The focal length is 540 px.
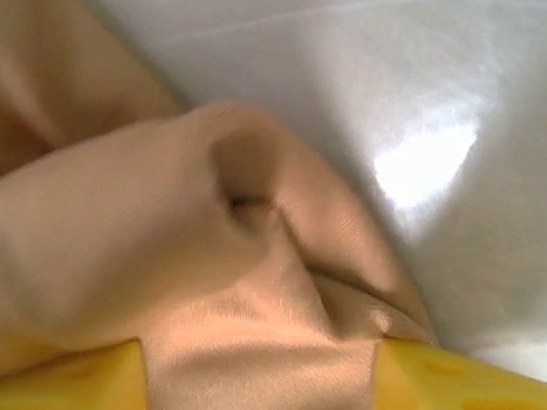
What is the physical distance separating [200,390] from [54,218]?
1.87 inches

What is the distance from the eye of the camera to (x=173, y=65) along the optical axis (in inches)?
3.05

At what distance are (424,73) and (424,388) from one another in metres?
0.041

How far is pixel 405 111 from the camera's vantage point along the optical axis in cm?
7.0

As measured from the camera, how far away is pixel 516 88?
6.3 centimetres

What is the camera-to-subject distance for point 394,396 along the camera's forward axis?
0.275ft

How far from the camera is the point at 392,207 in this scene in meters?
0.083

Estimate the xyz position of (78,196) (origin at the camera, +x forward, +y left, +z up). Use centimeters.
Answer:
(7.7, 2.8, 0.1)

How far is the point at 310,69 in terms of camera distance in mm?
70

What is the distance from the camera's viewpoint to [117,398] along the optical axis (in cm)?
7.9

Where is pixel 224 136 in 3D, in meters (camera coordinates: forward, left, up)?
(0.075, 0.007, 0.010)

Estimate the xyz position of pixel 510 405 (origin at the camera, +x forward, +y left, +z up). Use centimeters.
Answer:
(7.4, -3.1, -2.6)

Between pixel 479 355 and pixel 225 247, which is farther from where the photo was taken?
pixel 479 355

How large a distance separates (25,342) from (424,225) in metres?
0.061

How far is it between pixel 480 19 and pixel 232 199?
0.040 metres

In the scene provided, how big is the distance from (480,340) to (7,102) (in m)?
0.089

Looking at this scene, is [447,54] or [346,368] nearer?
[447,54]

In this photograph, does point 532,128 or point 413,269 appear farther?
point 413,269

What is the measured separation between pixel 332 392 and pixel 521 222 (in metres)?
0.048

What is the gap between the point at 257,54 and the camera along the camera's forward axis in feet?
0.234

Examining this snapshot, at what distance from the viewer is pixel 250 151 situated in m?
0.077
